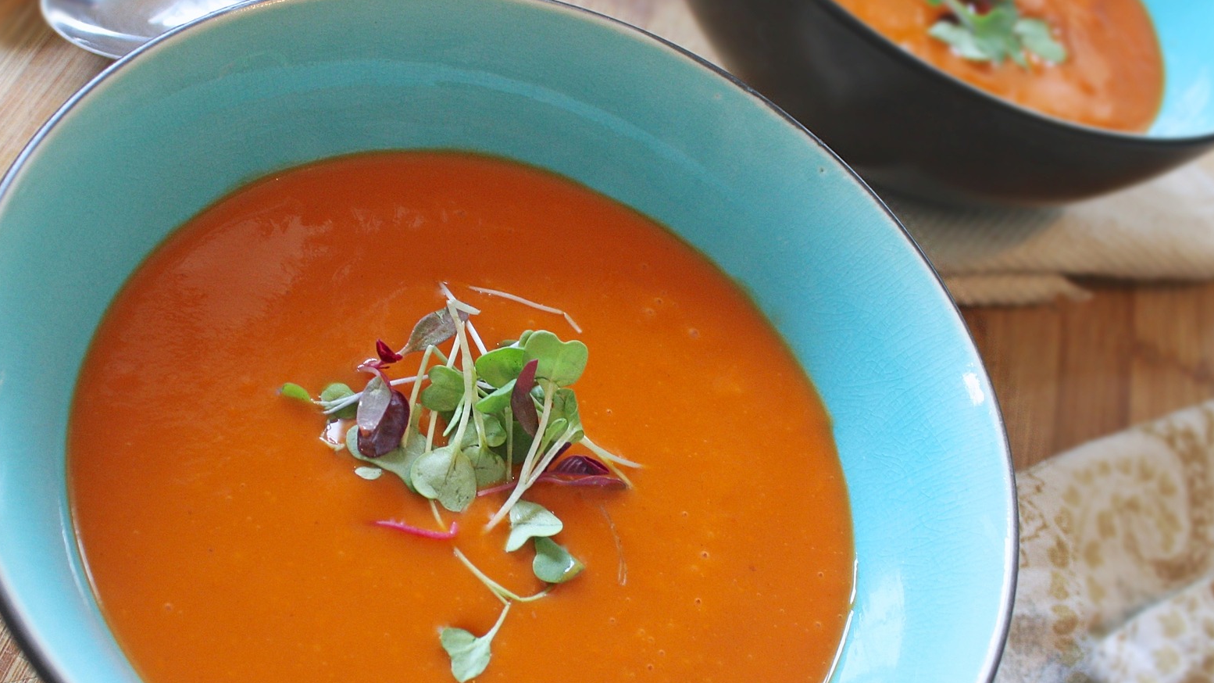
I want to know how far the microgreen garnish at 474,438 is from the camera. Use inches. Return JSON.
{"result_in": 10.5}
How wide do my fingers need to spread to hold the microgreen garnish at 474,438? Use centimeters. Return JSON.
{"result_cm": 5.0}
